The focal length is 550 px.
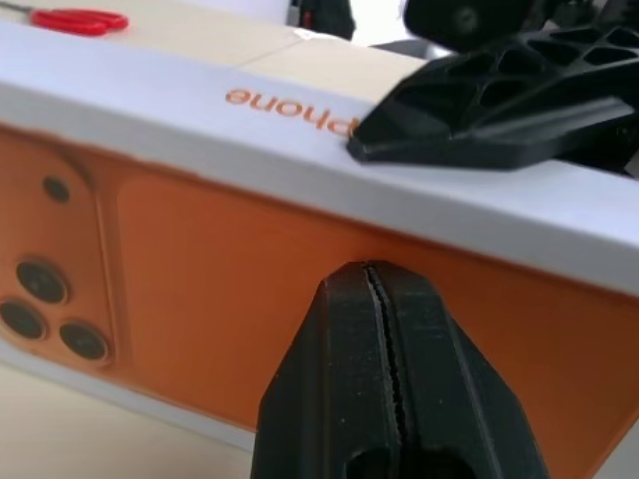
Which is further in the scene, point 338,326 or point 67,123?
point 67,123

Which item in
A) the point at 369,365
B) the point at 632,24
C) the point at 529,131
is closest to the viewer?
the point at 369,365

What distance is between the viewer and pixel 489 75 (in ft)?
0.335

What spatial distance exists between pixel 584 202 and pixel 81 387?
0.137 metres

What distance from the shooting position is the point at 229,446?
0.487 ft

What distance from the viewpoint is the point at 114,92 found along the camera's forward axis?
0.354ft

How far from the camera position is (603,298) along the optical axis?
0.098 metres

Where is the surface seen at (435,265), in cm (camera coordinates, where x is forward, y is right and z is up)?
(10.3, 2.2, -0.5)

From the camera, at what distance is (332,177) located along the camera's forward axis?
0.318 ft

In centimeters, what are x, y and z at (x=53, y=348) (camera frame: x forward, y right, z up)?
(14.8, -7.2, -3.0)

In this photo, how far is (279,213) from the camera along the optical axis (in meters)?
0.107

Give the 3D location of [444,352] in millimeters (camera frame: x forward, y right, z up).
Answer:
(67, 15, -14)

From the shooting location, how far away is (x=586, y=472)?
0.393 ft

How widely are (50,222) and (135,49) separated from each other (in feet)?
0.146

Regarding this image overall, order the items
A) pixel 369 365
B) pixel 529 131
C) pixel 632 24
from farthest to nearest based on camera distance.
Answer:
pixel 632 24 → pixel 529 131 → pixel 369 365

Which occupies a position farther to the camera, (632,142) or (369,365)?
(632,142)

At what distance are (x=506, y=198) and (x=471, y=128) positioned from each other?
14 mm

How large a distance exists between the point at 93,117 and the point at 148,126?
0.012 metres

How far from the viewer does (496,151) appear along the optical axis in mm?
96

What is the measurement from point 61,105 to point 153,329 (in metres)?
0.057

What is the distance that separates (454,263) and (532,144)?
26 millimetres

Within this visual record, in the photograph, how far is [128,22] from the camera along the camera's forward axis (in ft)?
1.847
